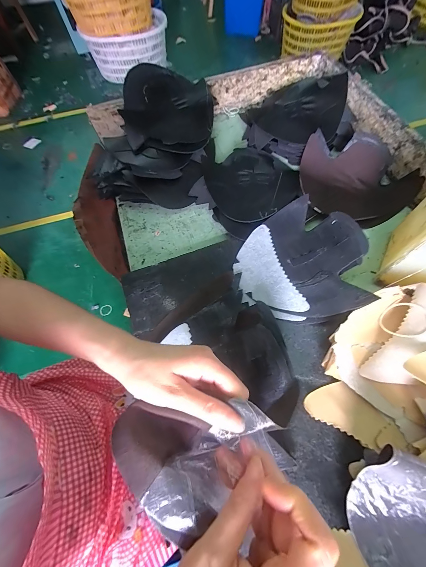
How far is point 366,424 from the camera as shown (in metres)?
0.273

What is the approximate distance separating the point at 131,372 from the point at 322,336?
24.9 cm

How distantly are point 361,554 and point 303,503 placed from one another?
6.50 inches

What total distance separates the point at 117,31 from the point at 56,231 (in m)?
1.522

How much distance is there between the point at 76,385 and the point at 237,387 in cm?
34.3

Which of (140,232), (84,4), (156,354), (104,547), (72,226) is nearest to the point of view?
(156,354)

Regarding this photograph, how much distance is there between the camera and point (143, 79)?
0.477 metres

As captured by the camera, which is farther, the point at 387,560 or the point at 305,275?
the point at 305,275

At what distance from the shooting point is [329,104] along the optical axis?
484 millimetres

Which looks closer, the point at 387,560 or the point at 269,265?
the point at 387,560

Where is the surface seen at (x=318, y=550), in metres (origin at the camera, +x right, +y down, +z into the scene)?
(0.058, 0.145, 0.132)

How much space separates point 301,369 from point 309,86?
0.566 metres

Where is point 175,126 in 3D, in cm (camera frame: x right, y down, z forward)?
(-7.2, -30.6, 46.7)

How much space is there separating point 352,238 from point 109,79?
8.630 ft

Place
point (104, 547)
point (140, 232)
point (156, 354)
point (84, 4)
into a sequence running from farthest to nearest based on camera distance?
point (84, 4) > point (140, 232) > point (104, 547) > point (156, 354)

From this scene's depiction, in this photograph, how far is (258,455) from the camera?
0.183m

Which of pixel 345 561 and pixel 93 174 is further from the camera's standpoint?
pixel 93 174

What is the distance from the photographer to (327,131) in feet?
1.572

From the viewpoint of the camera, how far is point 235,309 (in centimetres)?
32.9

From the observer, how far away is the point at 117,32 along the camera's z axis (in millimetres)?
1694

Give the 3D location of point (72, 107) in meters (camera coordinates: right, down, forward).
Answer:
(-1.118, -1.403, 1.916)

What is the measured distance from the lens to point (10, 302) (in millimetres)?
282

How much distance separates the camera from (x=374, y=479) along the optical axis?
23.2cm
